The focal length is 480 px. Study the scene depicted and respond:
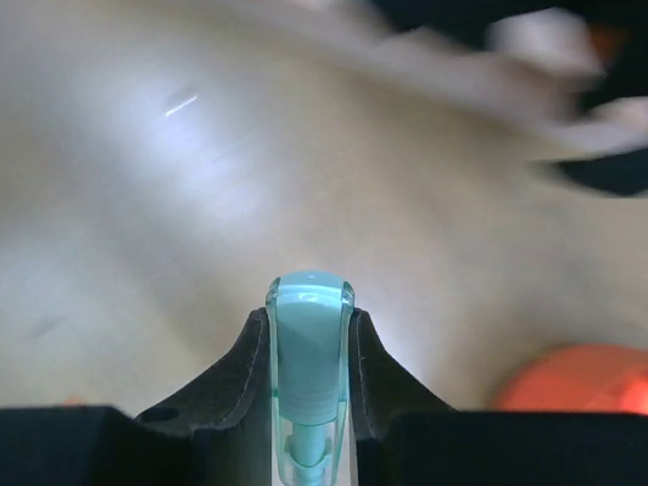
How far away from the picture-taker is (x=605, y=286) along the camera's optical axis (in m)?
0.34

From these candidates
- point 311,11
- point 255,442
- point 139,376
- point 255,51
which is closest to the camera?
point 255,442

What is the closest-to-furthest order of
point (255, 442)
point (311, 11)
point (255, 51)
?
point (255, 442) → point (311, 11) → point (255, 51)

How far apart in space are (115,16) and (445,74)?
199 millimetres

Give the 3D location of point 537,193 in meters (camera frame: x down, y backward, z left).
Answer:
(-0.036, -0.338, -0.153)

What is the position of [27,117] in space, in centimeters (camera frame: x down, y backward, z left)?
(-7.1, -27.5, 16.9)

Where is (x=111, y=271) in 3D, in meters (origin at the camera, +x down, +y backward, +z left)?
(0.016, -0.279, 0.123)

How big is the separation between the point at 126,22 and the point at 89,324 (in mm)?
180

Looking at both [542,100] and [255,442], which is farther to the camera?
[542,100]

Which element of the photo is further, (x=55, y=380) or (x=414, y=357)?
(x=414, y=357)

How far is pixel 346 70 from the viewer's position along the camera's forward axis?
31.1 cm

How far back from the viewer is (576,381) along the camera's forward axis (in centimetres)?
25.0

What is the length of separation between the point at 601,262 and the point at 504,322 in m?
0.09

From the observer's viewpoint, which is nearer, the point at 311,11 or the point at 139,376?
the point at 311,11

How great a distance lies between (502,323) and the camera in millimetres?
326

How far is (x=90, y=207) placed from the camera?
27.9 cm

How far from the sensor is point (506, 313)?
12.88 inches

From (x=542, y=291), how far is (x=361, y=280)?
0.440 feet

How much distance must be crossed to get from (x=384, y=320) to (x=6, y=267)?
224mm

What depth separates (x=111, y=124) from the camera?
0.28 meters

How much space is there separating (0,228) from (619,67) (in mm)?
317

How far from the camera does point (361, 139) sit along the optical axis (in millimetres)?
314

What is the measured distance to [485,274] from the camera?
326 millimetres
